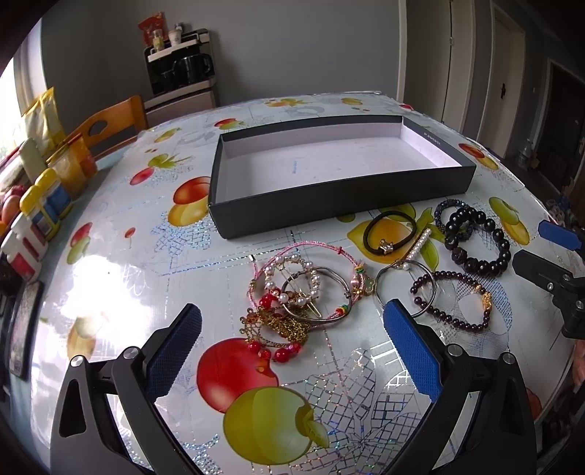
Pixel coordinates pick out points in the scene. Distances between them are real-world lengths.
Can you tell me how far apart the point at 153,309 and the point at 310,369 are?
0.426 ft

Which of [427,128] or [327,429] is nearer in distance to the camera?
[327,429]

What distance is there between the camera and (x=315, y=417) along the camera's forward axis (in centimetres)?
9.8

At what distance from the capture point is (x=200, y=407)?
0.102m

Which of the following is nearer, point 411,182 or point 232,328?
point 232,328

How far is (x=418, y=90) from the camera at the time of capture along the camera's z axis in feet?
4.982

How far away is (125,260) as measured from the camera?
189 millimetres

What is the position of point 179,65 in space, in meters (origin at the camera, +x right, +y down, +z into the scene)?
(-0.601, -0.939, 0.805)

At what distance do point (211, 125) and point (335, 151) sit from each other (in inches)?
12.46

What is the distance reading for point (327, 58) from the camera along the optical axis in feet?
3.543

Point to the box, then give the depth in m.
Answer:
[340, 205], 0.194 m

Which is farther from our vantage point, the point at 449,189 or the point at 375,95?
the point at 375,95

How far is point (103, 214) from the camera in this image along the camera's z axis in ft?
0.836

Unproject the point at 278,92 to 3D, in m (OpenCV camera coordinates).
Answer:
(-0.094, -0.951, 1.212)

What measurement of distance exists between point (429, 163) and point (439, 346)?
11.31 inches

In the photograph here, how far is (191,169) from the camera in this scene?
0.300 m

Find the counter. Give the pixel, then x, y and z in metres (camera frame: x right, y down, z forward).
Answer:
(110, 263), at (-0.201, 0.024, 0.187)

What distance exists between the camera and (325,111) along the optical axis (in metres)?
0.438

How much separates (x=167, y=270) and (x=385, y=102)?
0.661 metres
